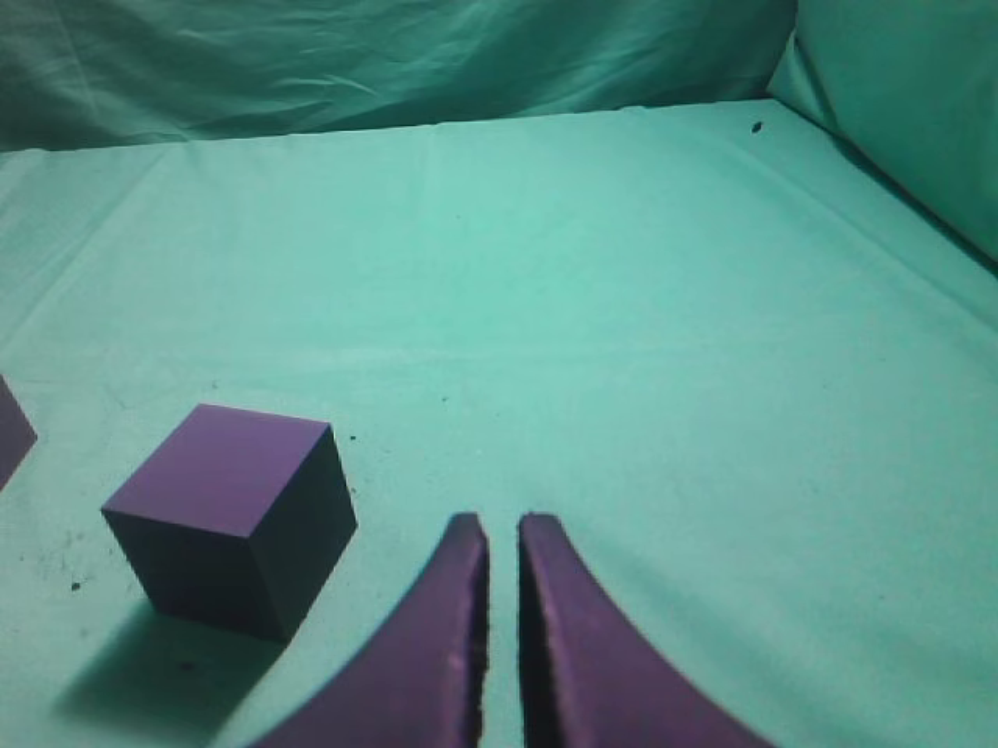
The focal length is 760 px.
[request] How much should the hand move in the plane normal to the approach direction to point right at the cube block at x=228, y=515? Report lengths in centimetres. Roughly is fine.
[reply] Left 8 centimetres; down 7 centimetres.
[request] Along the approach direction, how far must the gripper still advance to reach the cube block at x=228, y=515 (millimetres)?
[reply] Approximately 100 millimetres.
